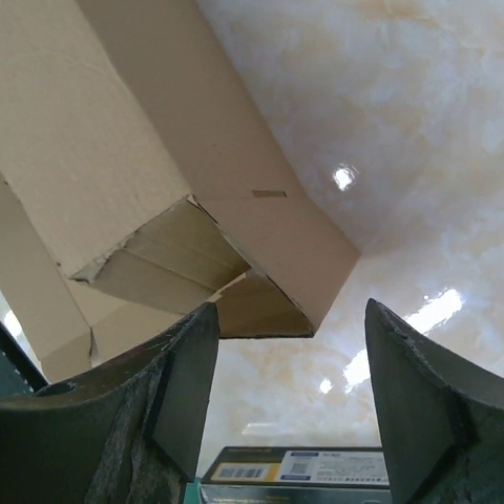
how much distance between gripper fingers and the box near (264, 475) 22.9 centimetres.
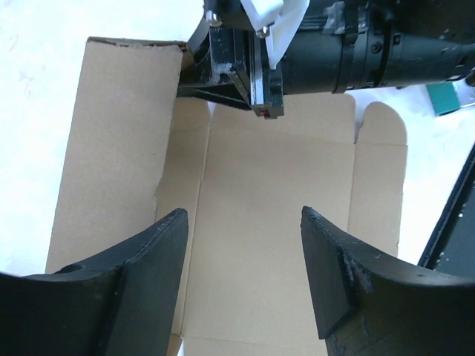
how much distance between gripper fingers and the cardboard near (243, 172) 21.0 centimetres.
